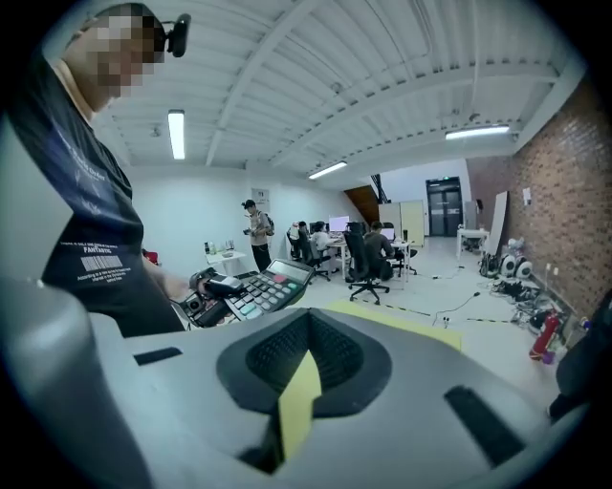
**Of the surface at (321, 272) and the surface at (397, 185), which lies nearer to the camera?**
surface at (321, 272)

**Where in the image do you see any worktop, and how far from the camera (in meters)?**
(403, 325), 0.47 meters

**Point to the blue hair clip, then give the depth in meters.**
Blue hair clip not visible

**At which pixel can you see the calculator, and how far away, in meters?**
(264, 286), 0.25 meters

